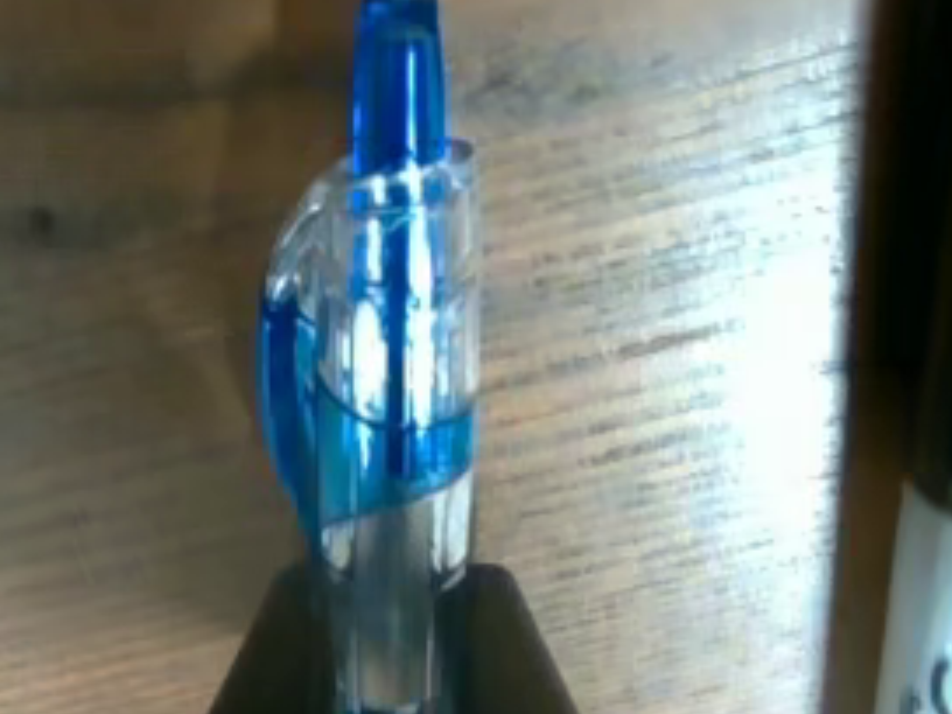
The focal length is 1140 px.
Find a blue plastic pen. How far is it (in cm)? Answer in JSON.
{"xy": [376, 264], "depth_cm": 7.8}
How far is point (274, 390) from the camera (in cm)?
8.7
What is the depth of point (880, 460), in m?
0.096
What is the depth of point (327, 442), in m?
0.082
